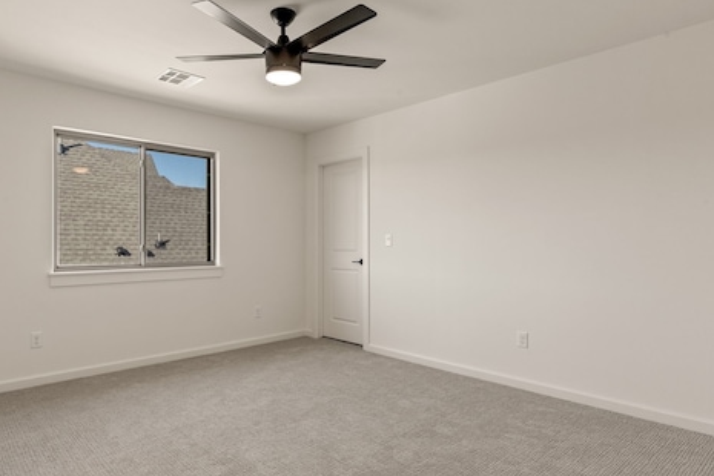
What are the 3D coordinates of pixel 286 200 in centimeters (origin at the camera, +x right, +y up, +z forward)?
(-86, 44, 534)

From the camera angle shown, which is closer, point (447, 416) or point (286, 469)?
point (286, 469)

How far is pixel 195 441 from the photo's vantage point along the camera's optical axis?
2520mm

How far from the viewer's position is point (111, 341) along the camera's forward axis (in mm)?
3827

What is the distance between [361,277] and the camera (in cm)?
501

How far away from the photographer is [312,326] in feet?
17.9

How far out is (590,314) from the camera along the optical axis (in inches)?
134

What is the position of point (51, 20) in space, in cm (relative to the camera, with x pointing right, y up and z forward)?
(-183, 130, 256)

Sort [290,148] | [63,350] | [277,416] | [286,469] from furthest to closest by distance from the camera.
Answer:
[290,148] → [63,350] → [277,416] → [286,469]

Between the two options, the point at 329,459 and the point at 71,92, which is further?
the point at 71,92

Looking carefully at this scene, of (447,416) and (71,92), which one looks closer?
(447,416)

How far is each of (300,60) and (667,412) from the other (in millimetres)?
3152

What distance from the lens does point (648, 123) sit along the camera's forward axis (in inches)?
125

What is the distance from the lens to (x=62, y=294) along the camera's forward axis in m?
3.55

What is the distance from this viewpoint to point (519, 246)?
3765 millimetres

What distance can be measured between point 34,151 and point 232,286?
221 centimetres

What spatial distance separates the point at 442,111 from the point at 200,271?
2.82 m

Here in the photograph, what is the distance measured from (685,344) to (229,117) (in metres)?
4.30

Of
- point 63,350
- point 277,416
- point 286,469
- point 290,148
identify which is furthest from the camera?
point 290,148

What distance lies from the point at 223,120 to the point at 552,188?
3.24 m

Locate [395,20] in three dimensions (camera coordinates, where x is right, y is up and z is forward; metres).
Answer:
(0.22, 1.30, 2.78)

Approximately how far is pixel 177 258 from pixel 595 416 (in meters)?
3.79

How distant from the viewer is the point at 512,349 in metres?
3.78
